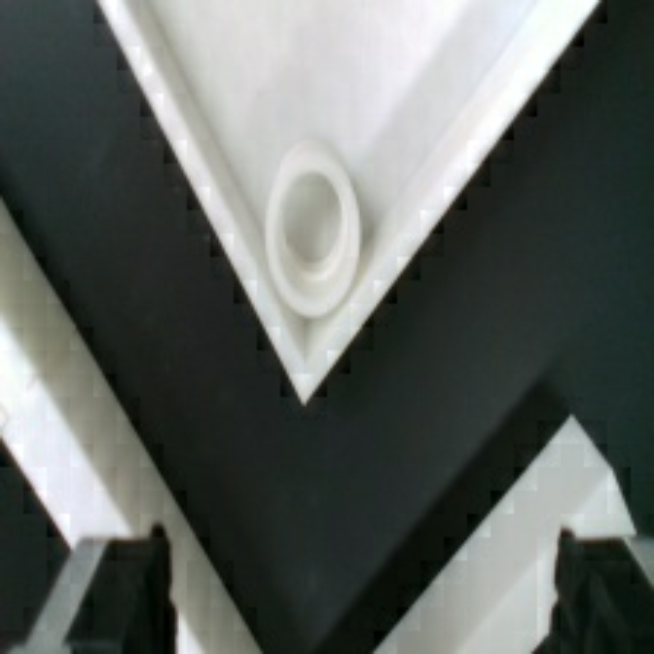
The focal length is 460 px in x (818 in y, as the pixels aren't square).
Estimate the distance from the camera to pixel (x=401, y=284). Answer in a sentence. I'd estimate 18.7 cm.
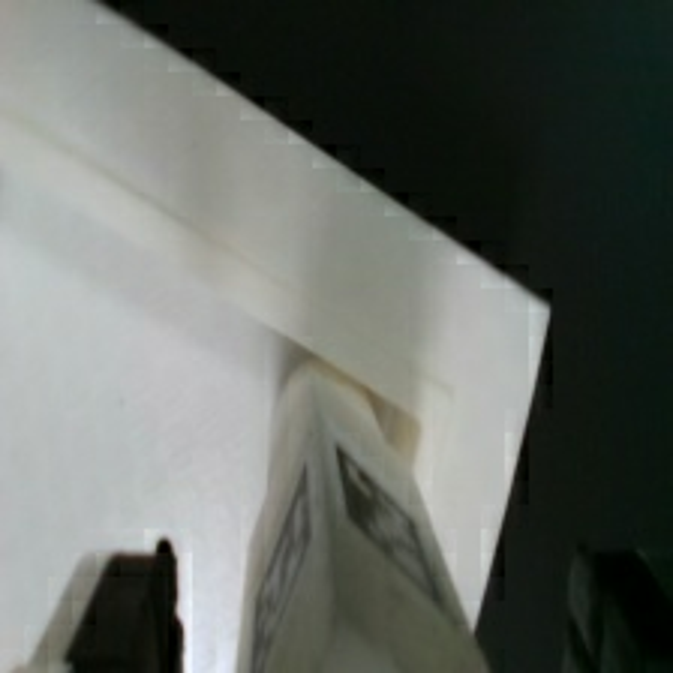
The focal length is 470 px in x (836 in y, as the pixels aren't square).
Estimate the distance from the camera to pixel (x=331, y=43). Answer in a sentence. I'd estimate 13.7 cm.
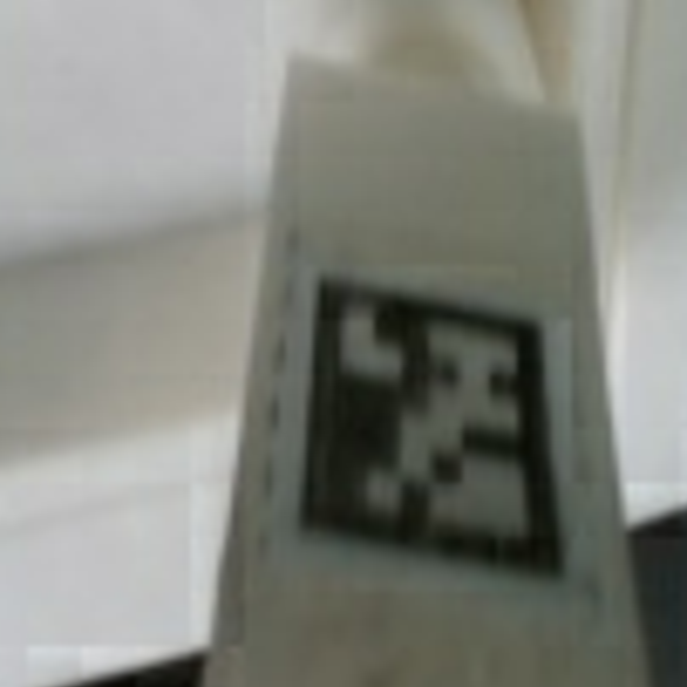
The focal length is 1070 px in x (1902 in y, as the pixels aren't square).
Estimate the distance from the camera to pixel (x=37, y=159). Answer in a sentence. I'd estimate 15.5 cm.
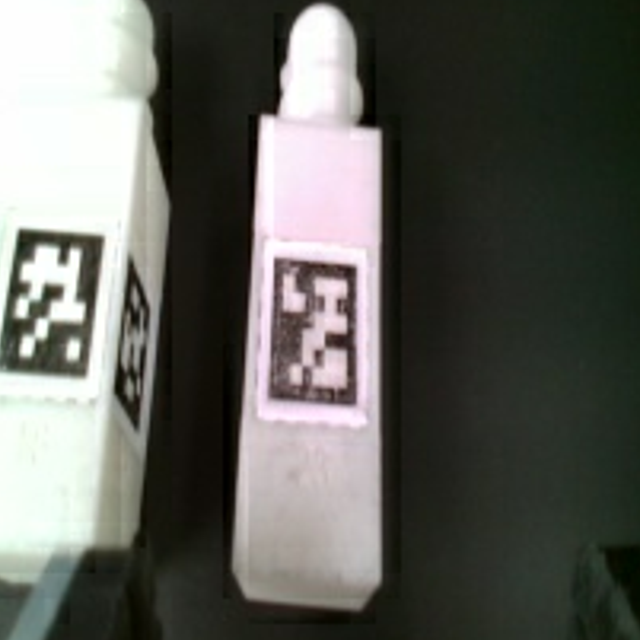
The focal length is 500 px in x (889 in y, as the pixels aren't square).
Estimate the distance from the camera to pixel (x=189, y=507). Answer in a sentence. I'd estimate 13.3 cm.
